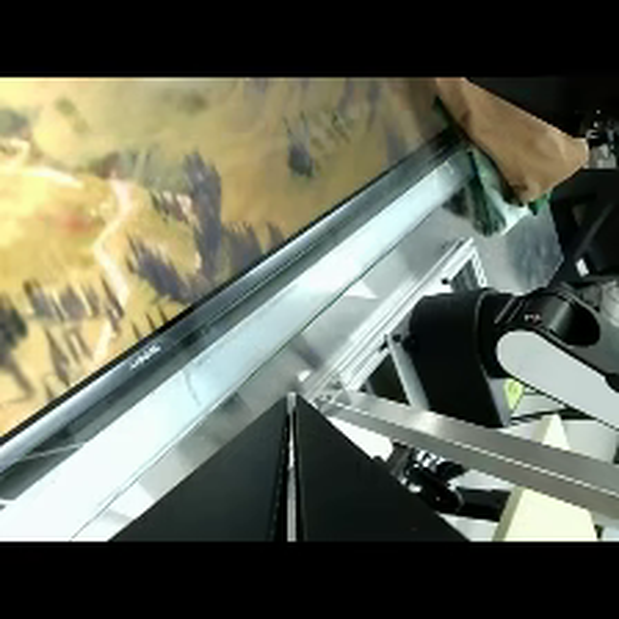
what's the real distance point x=352, y=145 to point x=172, y=181
Use meters.
0.250

What's the depth of point x=172, y=181 in this frame (meters)?
0.482

Tell me the distance between the camera and point x=26, y=147. Use meters.
0.395

Which one's nearer, point x=48, y=225 or point x=352, y=145?
point x=48, y=225

Am I right that point x=374, y=239 is closer to the camera than point x=48, y=250, or not?
no

